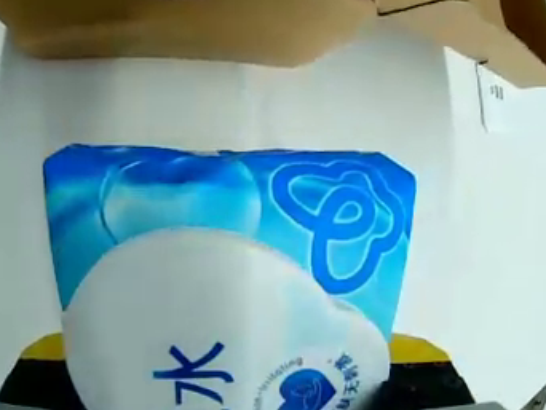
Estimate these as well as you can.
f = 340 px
1. Given the spot at pixel (189, 134) and the spot at pixel (243, 252), return the one closer to the camera.
The spot at pixel (243, 252) sits closer.
2. Give me the direct distance from the box at (163, 16) to the small white label at (489, 96).
My estimate is 29.6 cm.
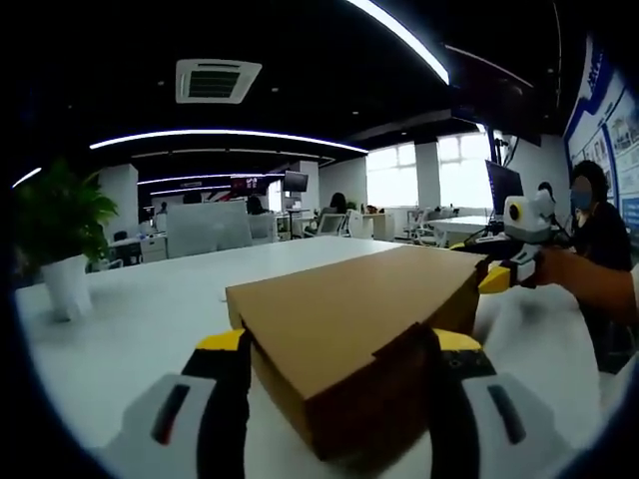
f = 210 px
3. Given the spot at pixel (450, 175) and the spot at pixel (227, 249), return the one closer to the camera.
The spot at pixel (227, 249) sits closer.
4. Give me the direct distance from the spot at pixel (227, 249) to the brown cardboard shoe box at (349, 319).
My estimate is 99.3 cm.
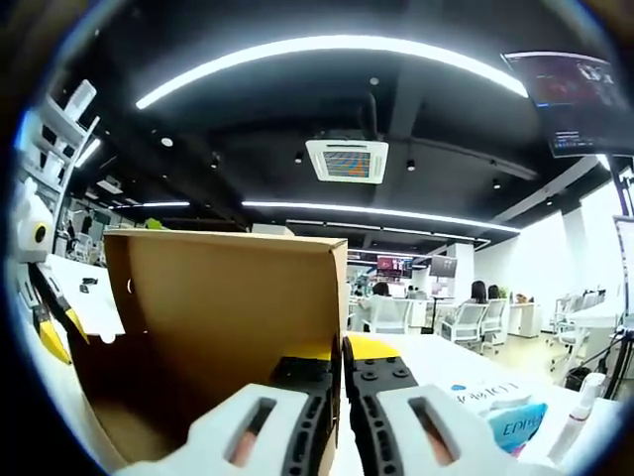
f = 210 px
5. Given the spot at pixel (207, 178) and the lid at (219, 298), return the one closer to the camera.
The lid at (219, 298) sits closer.
6. Give me the direct distance from the lid at (219, 298) to the spot at pixel (369, 402).
My estimate is 12.2 cm.
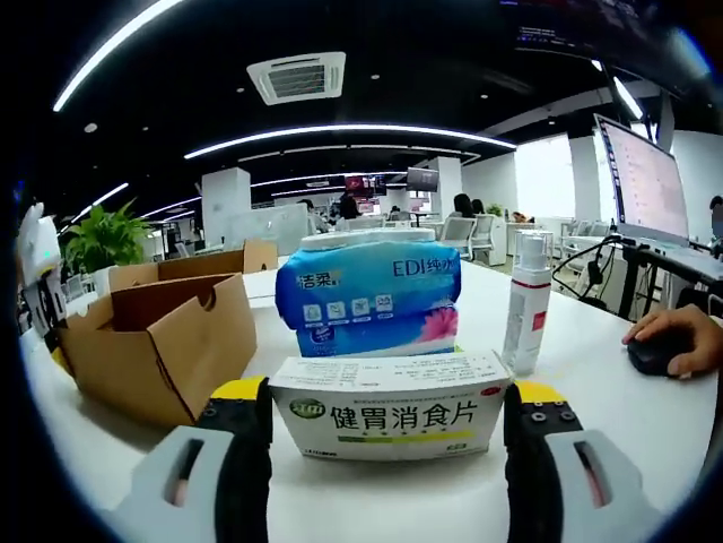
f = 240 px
7. Given the spot at pixel (508, 326) and the spot at pixel (533, 278), return the one closer to the camera.
The spot at pixel (533, 278) sits closer.
8. Give me the direct distance from the white-and-green medicine box at (390, 421) to the white spray bottle at (528, 300).
My estimate is 13.2 cm.
